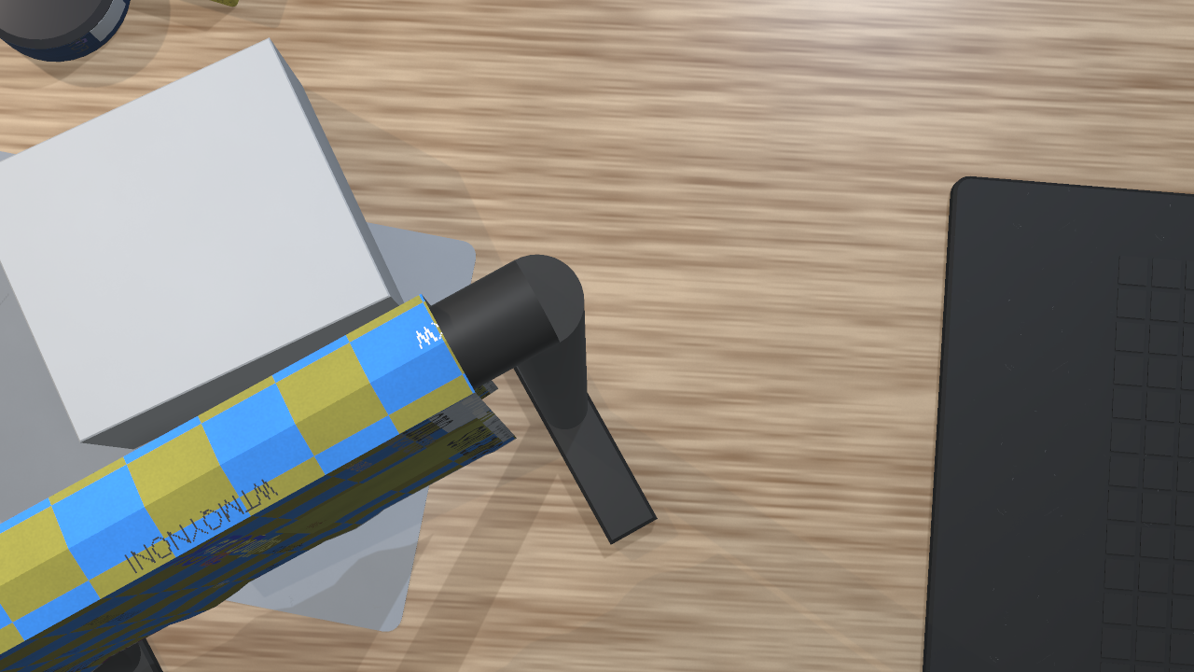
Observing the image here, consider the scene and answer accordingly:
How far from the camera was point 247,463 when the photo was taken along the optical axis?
40.8 cm

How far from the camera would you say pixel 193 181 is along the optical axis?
81.3 cm

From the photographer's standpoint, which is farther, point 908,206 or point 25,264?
point 908,206

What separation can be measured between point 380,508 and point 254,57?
1.091ft

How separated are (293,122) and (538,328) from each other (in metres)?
0.43

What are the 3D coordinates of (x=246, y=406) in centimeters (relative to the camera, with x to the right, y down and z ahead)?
(-9.2, 1.8, 41.2)

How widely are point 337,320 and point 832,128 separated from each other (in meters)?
0.31

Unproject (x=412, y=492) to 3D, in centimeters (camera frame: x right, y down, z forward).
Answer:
(-6.9, 5.8, 58.8)

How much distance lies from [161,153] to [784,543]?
39.9 centimetres

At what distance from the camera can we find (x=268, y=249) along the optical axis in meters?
0.81

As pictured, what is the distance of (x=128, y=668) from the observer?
33.48 inches

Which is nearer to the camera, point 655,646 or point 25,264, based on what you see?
point 25,264

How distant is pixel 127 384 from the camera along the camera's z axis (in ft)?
2.63

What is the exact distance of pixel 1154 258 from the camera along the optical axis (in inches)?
35.26

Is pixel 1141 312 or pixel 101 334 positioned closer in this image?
pixel 101 334

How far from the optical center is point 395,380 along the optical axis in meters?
0.41

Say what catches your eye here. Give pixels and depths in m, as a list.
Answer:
- box [187, 248]: 0.809 m

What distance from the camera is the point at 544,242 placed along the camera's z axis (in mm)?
907
